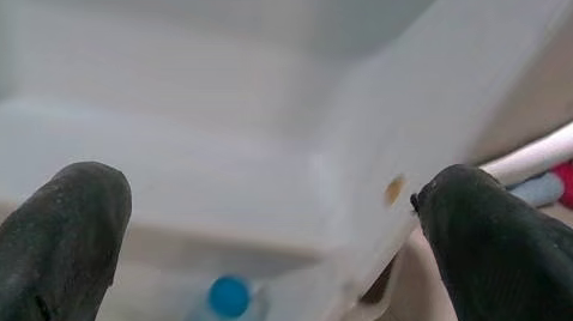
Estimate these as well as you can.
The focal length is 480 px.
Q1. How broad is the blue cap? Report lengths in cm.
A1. 2.7

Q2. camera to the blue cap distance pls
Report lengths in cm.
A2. 32.2

